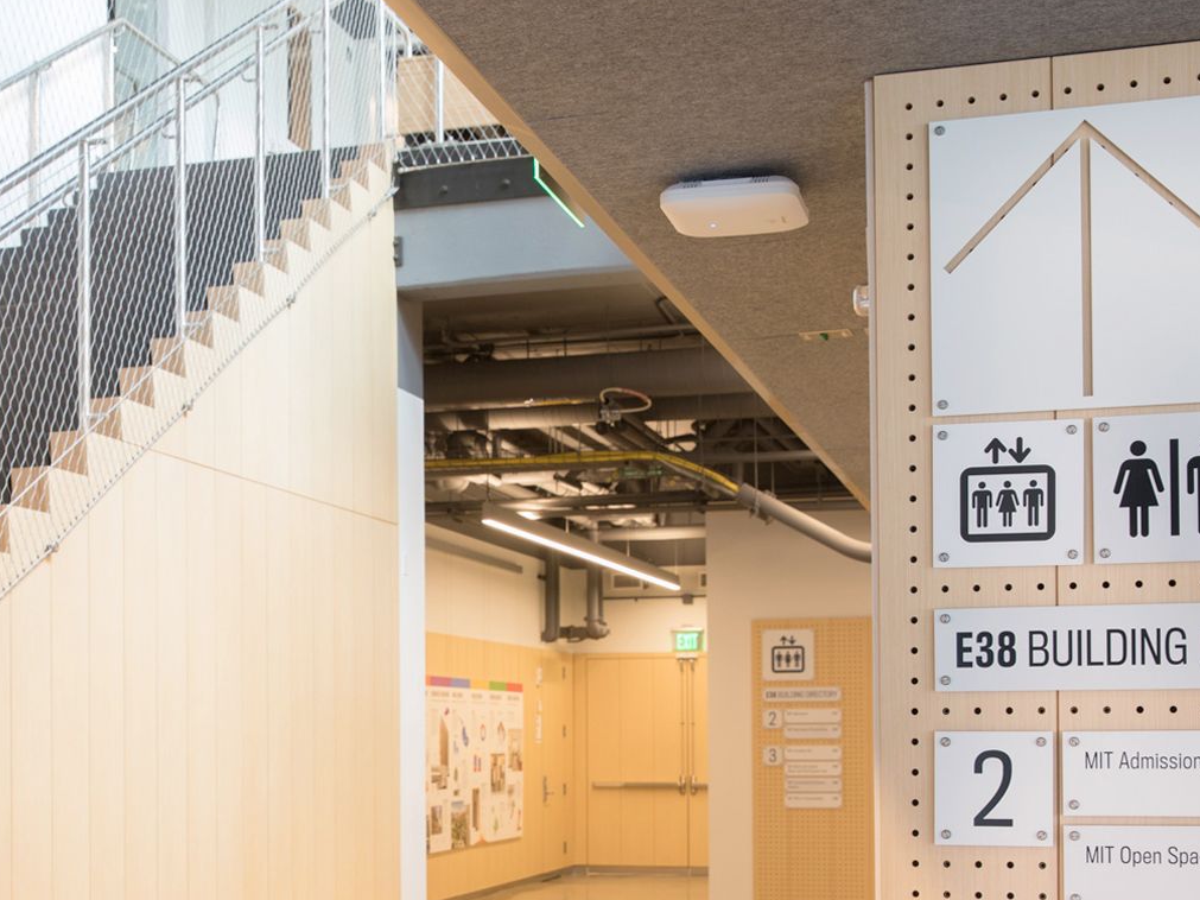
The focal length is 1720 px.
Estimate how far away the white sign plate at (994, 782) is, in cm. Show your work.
Edges: (934, 789), (1055, 789)
Physical size: about 19.1 cm
Size in the image = 1055 - 934 = 121 px
Depth = focal length * physical size / size in the image = 1720 * 19.1 / 121 = 271.5 cm
